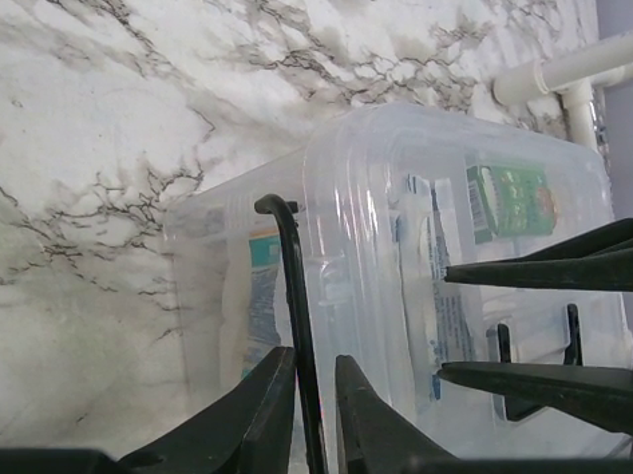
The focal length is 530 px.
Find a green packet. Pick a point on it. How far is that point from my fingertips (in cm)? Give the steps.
Where the fingertips would meet: at (310, 367), depth ≈ 14.9 cm
Green packet: at (511, 201), depth ≈ 24.0 cm
Ahead = object depth - fingertip depth = 24.0 - 14.9 = 9.1 cm
Right of the fingertips ≈ 8.8 cm
Down from the fingertips ≈ -6.4 cm
Distance = sqrt(ahead^2 + right^2 + down^2) = sqrt(9.1^2 + 8.8^2 + (-6.4)^2) = 14.2 cm
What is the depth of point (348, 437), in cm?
8.6
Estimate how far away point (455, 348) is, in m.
0.192
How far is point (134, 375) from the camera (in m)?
0.236
